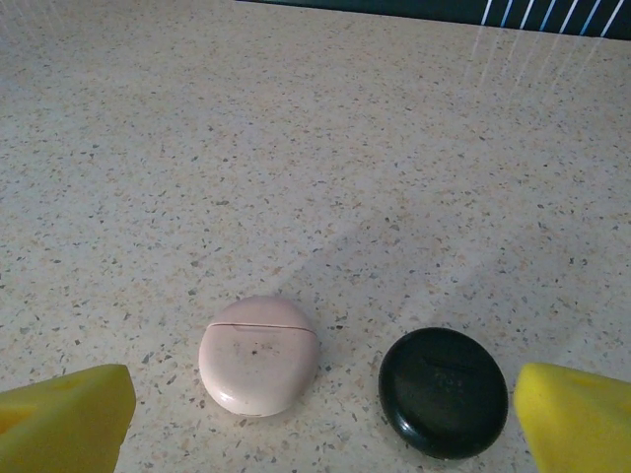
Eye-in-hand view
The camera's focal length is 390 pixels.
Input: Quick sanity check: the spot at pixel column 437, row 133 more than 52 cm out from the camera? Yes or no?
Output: no
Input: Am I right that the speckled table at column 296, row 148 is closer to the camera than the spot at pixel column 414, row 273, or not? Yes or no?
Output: no
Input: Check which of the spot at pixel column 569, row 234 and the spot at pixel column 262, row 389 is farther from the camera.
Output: spot at pixel column 569, row 234
